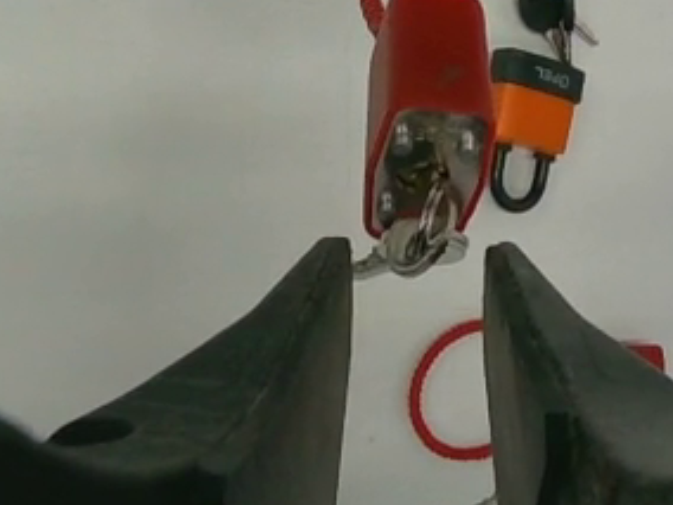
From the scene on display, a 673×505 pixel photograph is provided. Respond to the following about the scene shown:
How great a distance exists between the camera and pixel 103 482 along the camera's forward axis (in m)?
0.046

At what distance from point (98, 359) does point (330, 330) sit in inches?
10.25

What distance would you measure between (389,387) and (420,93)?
288mm

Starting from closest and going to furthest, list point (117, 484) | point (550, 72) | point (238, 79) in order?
point (117, 484) → point (238, 79) → point (550, 72)

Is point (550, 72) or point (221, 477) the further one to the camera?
point (550, 72)

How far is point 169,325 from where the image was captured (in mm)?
371

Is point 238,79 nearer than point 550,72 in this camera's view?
Yes

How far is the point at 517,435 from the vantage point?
9.8cm

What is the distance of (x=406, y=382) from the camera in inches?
16.41

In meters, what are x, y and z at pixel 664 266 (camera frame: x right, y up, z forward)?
(0.173, -0.008, 0.481)

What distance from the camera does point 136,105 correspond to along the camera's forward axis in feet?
1.178

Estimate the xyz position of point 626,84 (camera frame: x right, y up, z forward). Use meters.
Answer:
(0.150, 0.087, 0.463)

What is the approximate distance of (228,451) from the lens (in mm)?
71

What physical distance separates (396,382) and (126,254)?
131mm

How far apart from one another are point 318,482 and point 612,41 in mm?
399

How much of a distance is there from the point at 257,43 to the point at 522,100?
4.83 inches

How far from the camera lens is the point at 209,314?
1.236 ft

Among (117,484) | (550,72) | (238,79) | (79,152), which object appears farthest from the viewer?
(550,72)

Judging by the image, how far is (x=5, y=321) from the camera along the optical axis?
0.346 m

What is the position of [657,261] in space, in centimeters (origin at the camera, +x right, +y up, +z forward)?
(16.9, -0.5, 47.8)

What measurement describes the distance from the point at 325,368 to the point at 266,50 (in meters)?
0.285

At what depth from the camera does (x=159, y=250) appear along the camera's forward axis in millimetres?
367

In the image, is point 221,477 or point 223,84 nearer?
point 221,477
